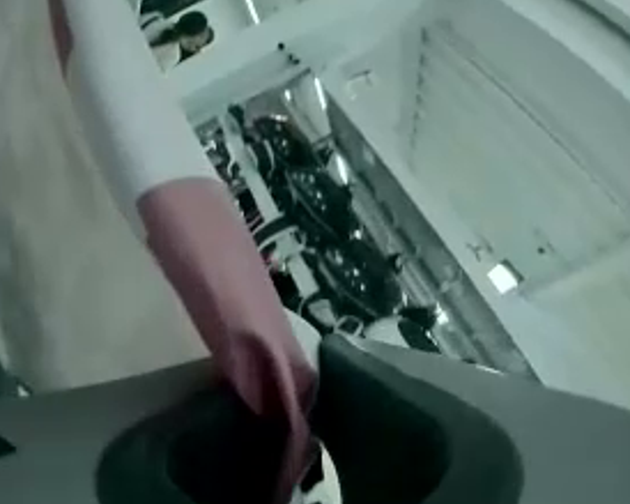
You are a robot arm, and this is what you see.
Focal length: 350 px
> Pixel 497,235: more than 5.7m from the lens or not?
No
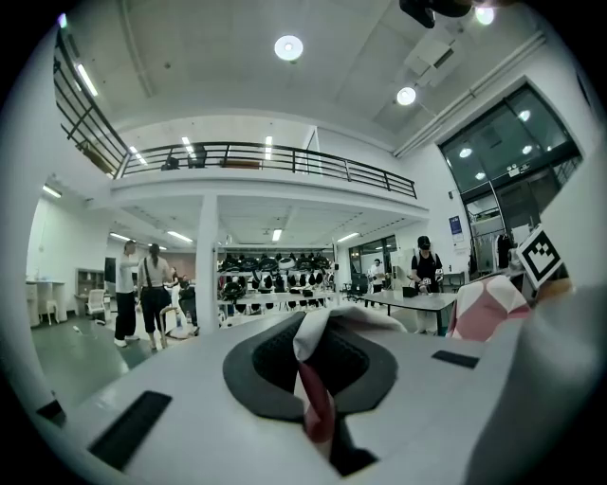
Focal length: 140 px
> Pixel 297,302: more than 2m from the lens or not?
Yes
